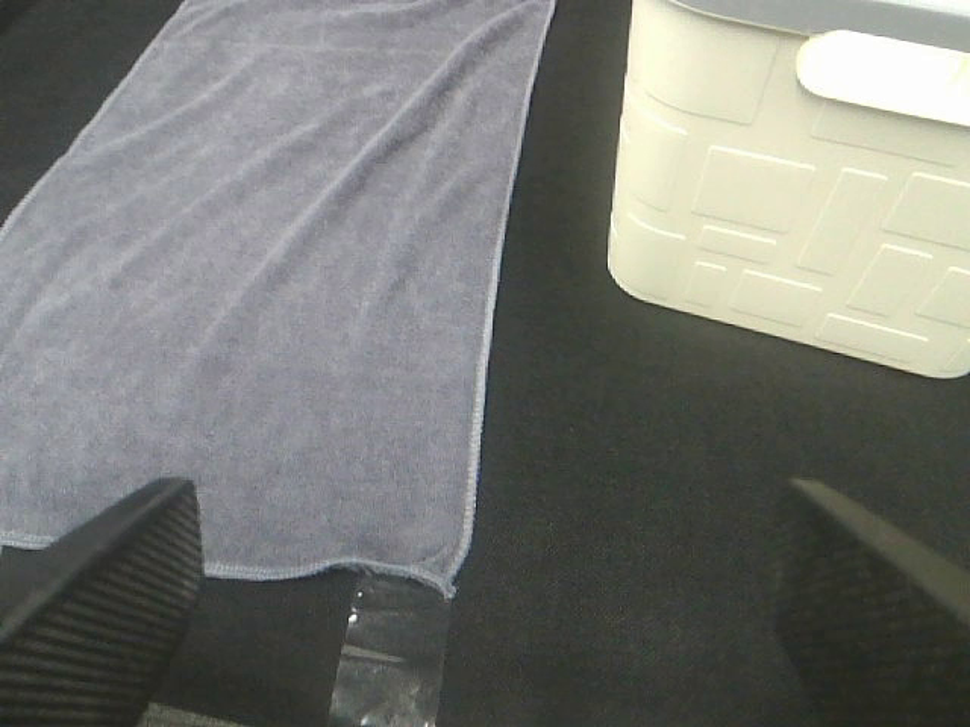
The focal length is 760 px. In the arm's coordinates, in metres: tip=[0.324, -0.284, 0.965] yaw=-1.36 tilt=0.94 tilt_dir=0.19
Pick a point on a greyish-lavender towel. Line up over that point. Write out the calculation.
Greyish-lavender towel: pixel (250, 268)
Spot straight below the gripper: (460, 716)
Gap right in the image ~ -0.127 m
Gap up in the image ~ 0.246 m
Image right, in the arm's axes = (cos(yaw), sin(yaw)) = (cos(-1.36), sin(-1.36)) = (0.209, -0.978)
Image up, in the arm's axes = (-sin(yaw), cos(yaw)) = (0.978, 0.209)
Move = gap right * image right + gap up * image up = -0.127 * (0.209, -0.978) + 0.246 * (0.978, 0.209) = (0.214, 0.176) m
Goal = tip + move = (0.324, -0.284) + (0.214, 0.176) = (0.538, -0.108) m
Distance to move = sqrt(0.214**2 + 0.176**2) = 0.277 m
Lined up already (within 0.02 m)? 0.277 >= 0.02, so no
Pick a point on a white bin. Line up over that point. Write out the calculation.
White bin: pixel (782, 211)
Spot straight below the gripper: (460, 716)
Gap right in the image ~ 0.148 m
Gap up in the image ~ 0.203 m
Image right, in the arm's axes = (cos(yaw), sin(yaw)) = (cos(-1.36), sin(-1.36)) = (0.209, -0.978)
Image up, in the arm's axes = (-sin(yaw), cos(yaw)) = (0.978, 0.209)
Move = gap right * image right + gap up * image up = 0.148 * (0.209, -0.978) + 0.203 * (0.978, 0.209) = (0.229, -0.102) m
Goal = tip + move = (0.324, -0.284) + (0.229, -0.102) = (0.553, -0.386) m
Distance to move = sqrt(0.229**2 + (-0.102)**2) = 0.251 m
Lined up already (within 0.02 m)? 0.251 >= 0.02, so no
